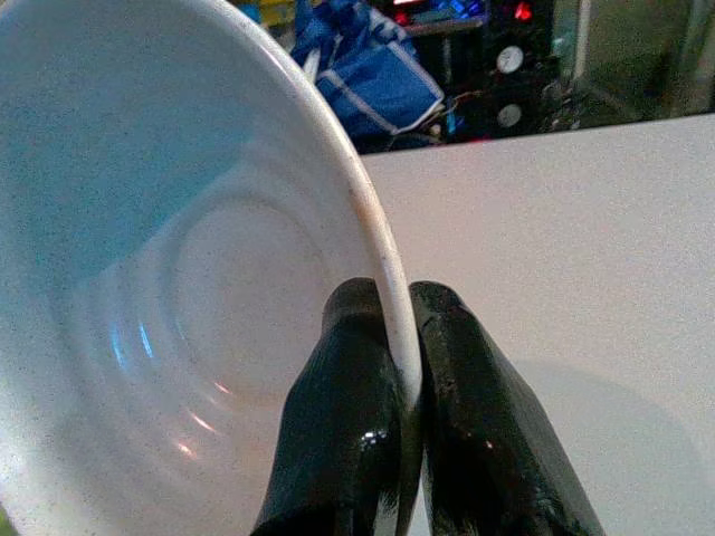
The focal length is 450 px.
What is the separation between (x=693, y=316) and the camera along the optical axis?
11.64 inches

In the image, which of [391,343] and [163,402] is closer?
[391,343]

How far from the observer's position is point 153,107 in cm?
11.4

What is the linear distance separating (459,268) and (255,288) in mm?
286

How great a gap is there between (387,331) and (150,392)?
113mm

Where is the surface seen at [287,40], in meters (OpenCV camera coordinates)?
(-0.127, -0.405, 0.830)

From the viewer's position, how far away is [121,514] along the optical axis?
14.1 cm

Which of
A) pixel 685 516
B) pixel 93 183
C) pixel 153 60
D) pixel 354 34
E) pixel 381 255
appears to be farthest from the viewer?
pixel 354 34

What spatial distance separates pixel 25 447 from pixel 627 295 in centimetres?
34.9

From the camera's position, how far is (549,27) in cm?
101.1

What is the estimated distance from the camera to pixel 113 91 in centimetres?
11.2

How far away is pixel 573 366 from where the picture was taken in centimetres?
28.0

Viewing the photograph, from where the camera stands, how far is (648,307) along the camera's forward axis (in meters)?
0.31

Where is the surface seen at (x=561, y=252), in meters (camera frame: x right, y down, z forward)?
(0.172, -0.008, 0.384)

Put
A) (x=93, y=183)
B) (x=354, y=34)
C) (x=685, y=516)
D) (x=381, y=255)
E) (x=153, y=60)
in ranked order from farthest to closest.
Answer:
1. (x=354, y=34)
2. (x=685, y=516)
3. (x=93, y=183)
4. (x=153, y=60)
5. (x=381, y=255)

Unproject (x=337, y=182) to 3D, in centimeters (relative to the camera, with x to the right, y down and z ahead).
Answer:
(-0.3, -1.1, 6.5)

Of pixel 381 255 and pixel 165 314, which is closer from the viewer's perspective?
pixel 381 255

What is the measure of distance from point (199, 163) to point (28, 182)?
0.05 metres

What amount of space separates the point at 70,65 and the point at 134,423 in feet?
0.35

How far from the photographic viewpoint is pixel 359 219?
6.5 centimetres

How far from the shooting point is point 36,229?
5.27 inches

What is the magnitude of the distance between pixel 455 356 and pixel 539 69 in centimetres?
98.1

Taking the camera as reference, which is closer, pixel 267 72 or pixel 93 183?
pixel 267 72
